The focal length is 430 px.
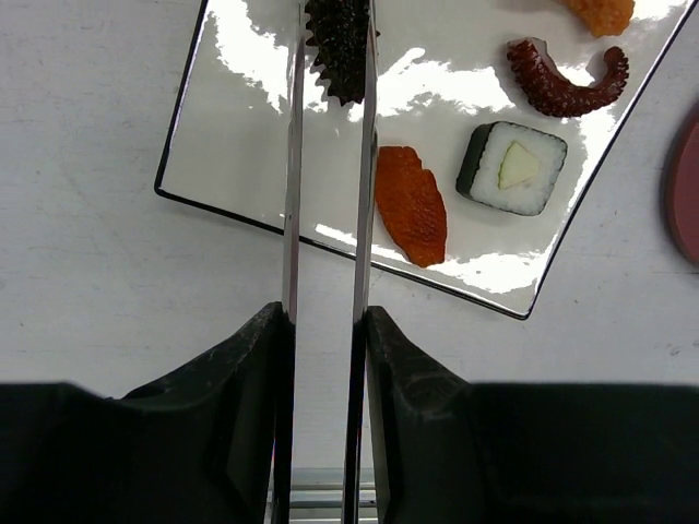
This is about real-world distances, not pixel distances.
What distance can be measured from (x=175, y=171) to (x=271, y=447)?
154mm

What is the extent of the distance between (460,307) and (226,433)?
0.734ft

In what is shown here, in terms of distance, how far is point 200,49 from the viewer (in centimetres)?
19.9

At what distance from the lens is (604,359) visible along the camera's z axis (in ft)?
0.939

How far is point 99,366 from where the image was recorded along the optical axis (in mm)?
268

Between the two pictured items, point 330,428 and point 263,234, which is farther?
point 330,428

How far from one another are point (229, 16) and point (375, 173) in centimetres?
10.0

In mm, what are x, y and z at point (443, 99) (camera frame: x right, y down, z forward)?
(52, -85, 218)

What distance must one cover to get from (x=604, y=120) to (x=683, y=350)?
17.6cm

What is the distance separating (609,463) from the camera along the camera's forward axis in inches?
1.20

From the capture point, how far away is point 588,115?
221 millimetres

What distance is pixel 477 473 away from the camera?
0.030 meters

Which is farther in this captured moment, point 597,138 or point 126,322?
point 126,322

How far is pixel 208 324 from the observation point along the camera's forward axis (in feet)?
0.860

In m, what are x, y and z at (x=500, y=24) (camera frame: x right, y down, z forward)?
(0.078, -0.118, 0.208)

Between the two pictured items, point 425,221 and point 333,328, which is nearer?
point 425,221

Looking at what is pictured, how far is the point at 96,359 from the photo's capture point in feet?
0.873

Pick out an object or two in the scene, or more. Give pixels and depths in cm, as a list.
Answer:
- square plate (235,164): 21.6 cm
- white sushi roll (512,167): 20.8 cm
- brown tentacle (563,87): 20.6 cm
